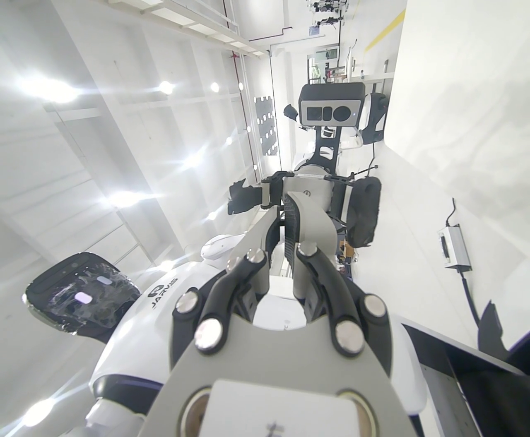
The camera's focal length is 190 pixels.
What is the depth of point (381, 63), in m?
2.63
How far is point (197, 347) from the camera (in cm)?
6.5
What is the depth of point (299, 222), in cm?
11.5
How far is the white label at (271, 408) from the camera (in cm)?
5.5
